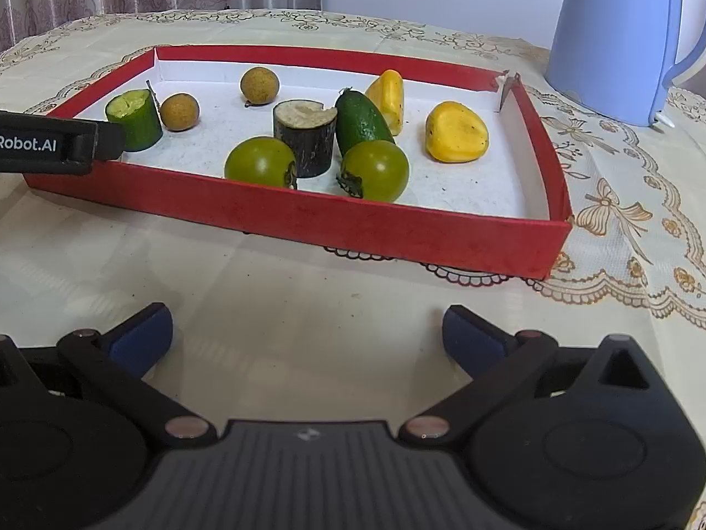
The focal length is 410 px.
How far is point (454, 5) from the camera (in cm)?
100.1
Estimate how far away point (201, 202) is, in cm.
18.4
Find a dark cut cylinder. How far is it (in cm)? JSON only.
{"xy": [302, 124], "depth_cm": 21.1}
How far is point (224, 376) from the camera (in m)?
0.135
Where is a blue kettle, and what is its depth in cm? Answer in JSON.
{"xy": [615, 44], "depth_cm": 30.0}
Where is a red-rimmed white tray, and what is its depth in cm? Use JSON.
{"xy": [519, 189], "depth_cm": 22.0}
